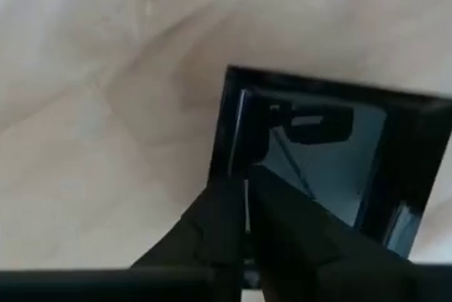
the small square plate at pixel (336, 149) alignment move from the tool axis ... 1.1 inches right / 0.2 inches up
the small square plate at pixel (336, 149) approach depth from the jaw tips ... 0.4 inches
